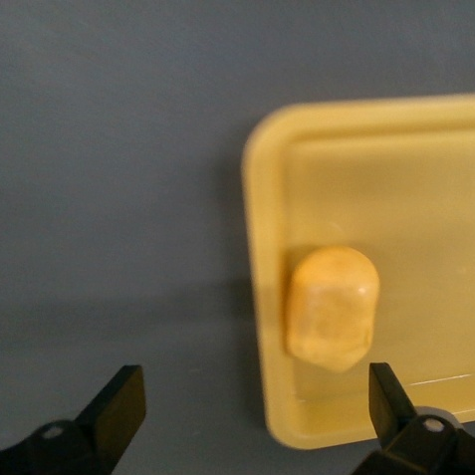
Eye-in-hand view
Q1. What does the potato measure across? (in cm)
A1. 6.1 centimetres

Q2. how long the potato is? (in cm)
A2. 8.6 centimetres

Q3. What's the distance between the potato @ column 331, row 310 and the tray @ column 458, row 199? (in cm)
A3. 12.8 centimetres

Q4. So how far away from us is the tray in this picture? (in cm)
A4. 28.0 centimetres

